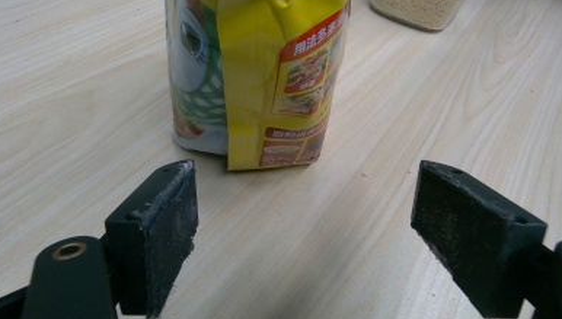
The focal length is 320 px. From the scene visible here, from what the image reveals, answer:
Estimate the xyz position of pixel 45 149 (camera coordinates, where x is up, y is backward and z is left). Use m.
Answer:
(0.005, -0.155, 0.117)

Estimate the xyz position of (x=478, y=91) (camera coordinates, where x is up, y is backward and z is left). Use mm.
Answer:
(49, -225, -140)

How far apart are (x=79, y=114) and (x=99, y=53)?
5.4 cm

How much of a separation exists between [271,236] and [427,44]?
0.681ft

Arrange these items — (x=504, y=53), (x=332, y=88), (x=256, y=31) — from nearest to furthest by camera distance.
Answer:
(x=256, y=31), (x=332, y=88), (x=504, y=53)

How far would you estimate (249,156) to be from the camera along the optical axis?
0.485 ft

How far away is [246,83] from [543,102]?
23.1 centimetres

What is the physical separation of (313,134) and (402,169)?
0.208 feet

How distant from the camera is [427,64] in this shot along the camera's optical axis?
236mm

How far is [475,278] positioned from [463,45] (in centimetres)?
24.4

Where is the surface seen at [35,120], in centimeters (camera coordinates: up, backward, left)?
(2.1, -16.4, 13.0)

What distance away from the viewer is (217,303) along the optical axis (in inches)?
4.87

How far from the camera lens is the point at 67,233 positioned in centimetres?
13.3

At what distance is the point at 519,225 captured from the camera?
65 mm

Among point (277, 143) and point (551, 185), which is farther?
point (551, 185)

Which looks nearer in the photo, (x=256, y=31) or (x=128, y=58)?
(x=256, y=31)

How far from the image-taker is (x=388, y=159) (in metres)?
0.177

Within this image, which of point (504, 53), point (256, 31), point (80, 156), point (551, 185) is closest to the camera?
point (256, 31)

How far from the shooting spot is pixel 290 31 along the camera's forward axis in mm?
90

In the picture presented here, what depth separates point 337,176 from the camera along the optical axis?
0.166m

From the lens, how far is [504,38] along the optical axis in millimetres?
273

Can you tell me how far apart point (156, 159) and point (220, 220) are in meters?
0.047

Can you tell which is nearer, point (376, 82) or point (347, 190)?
point (347, 190)
